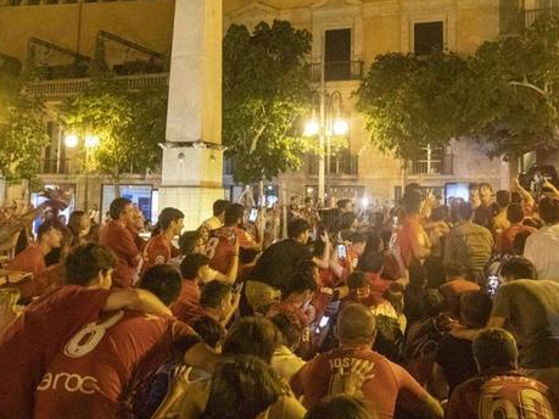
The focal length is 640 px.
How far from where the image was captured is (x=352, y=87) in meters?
29.7

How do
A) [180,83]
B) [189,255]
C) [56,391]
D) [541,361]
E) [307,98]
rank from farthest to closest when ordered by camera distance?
[307,98], [180,83], [189,255], [541,361], [56,391]

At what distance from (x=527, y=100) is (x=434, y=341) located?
20.2m

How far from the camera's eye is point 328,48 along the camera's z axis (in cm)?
3114

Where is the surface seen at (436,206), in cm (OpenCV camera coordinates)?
(296, -6, 1195)

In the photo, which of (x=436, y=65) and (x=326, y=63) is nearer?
(x=436, y=65)

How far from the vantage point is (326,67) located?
30975mm

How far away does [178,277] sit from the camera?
3.98 metres

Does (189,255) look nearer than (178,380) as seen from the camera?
No

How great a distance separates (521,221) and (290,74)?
2046 cm

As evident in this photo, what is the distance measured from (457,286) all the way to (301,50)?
23.6 metres

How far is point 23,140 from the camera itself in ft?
107

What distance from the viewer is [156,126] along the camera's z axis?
94.5 feet

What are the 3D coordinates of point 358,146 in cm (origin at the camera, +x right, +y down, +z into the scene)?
(367, -290, 2942)

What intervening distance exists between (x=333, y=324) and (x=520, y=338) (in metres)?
1.89

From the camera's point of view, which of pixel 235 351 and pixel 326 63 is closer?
pixel 235 351

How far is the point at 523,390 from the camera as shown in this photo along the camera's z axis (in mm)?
3066

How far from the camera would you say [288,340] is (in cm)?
431

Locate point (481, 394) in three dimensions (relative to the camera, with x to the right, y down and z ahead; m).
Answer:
(0.99, 0.90, 3.11)

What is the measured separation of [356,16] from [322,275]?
2534cm

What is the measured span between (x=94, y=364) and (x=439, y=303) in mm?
3230

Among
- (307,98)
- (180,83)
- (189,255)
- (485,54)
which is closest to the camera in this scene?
(189,255)

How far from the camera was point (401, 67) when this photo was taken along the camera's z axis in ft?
87.8
